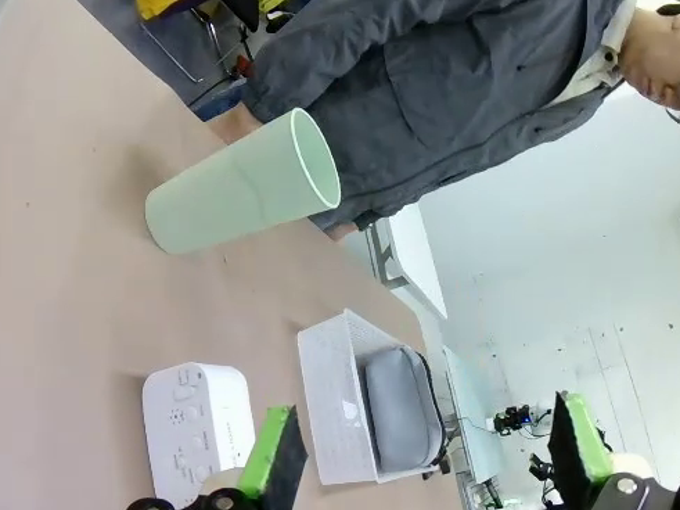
the white box seen at (x=335, y=345) distance from viewpoint ... 23.4 inches
the pale green plastic cup grasp width ... 2.9 inches
the pale green plastic cup seen at (x=270, y=179)–the white box seen at (x=335, y=345) distance ... 10.9 inches
the pale green plastic cup camera range ... 14.6 inches
